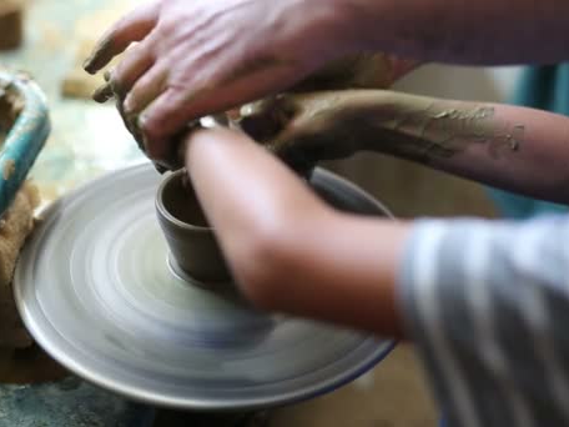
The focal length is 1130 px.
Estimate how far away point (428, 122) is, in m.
0.901
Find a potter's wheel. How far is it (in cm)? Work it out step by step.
Position in the image: (165, 315)
Edges: (26, 247), (330, 390)
Apparent span = √((330 − 26)² + (390 − 247)²) = 336 px
True span ≈ 26.0 cm
Depth = focal length × true span / apparent span = 1130 × 26.0 / 336 = 87.4 cm
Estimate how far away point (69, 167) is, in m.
1.159
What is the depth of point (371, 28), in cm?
73.5
